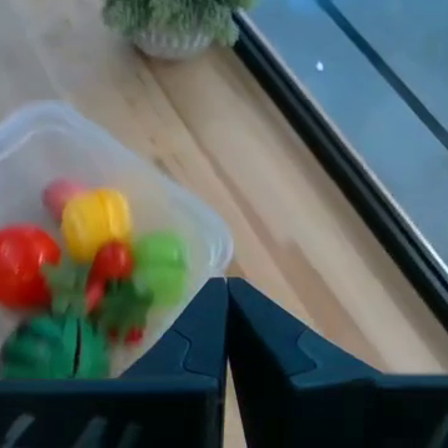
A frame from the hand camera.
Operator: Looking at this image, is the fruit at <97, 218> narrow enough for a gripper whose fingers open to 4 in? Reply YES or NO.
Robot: YES
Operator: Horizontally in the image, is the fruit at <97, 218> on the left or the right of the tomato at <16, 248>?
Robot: right
